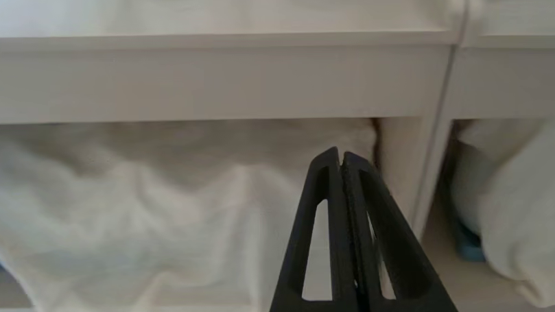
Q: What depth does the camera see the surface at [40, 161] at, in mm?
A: ~784 mm.
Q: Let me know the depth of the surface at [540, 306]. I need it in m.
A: ~0.724 m.
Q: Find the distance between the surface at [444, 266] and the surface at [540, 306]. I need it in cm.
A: ~16.9 cm.
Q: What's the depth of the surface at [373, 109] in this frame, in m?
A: ~0.498 m.
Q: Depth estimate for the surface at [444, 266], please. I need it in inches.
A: ~31.4 in.
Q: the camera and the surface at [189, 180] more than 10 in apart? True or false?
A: True.
